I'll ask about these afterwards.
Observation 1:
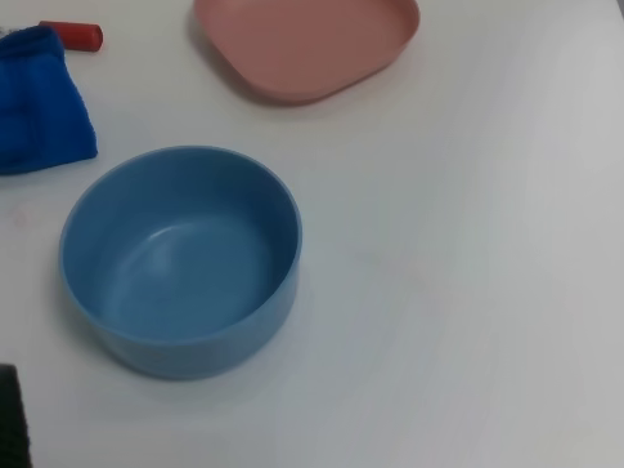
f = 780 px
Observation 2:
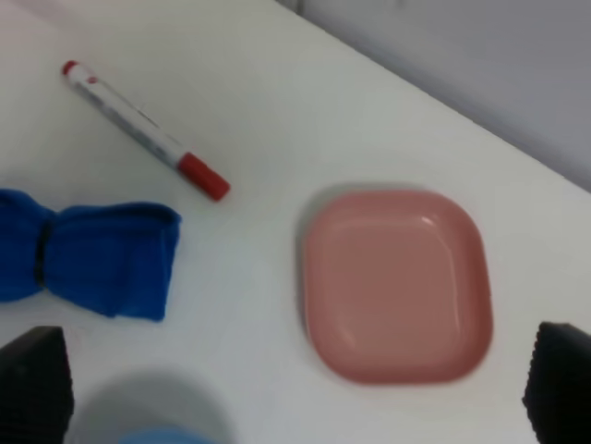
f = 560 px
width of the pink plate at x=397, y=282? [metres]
I'd say 0.134 meters.

